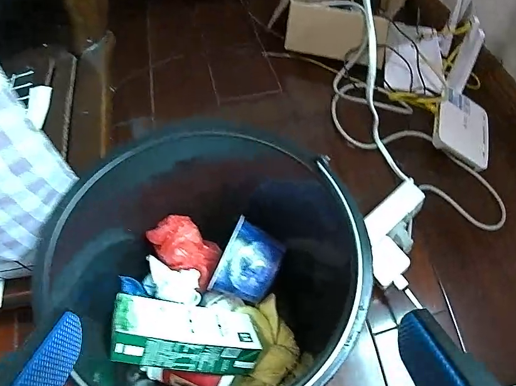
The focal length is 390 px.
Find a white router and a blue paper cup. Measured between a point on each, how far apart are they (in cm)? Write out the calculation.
White router: pixel (462, 126), depth ≈ 56.7 cm
Blue paper cup: pixel (248, 262), depth ≈ 35.2 cm
Offset across the image ≈ 41.4 cm
Depth offset = 56.7 - 35.2 = 21.5 cm
Total distance = √(offset across the image² + depth offset²) = √(41.4² + 21.5²) = 46.6 cm
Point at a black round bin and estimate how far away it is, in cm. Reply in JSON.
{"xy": [350, 271], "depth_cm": 25.4}
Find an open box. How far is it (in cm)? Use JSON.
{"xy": [333, 14], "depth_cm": 63.6}
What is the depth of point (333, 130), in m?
0.62
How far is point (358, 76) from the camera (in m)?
0.68
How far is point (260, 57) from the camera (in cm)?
73.4
